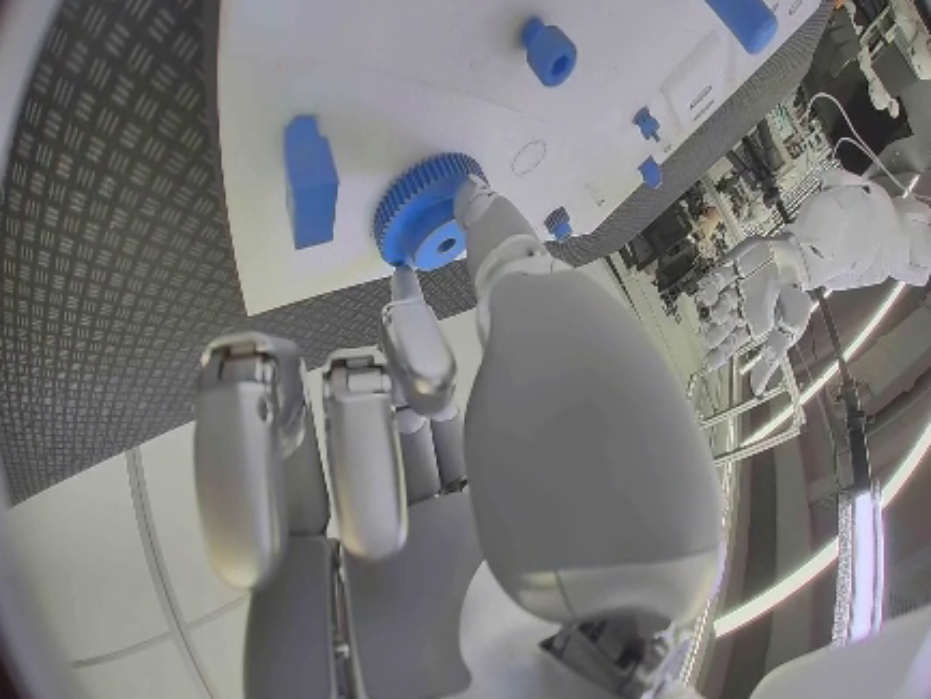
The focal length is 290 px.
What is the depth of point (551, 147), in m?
0.166
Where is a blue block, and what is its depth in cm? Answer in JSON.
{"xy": [310, 179], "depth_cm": 6.5}
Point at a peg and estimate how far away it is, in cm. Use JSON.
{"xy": [551, 48], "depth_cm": 6.9}
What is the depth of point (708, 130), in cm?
30.7
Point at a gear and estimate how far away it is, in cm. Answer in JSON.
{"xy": [426, 214], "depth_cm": 12.7}
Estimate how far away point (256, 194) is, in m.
0.081
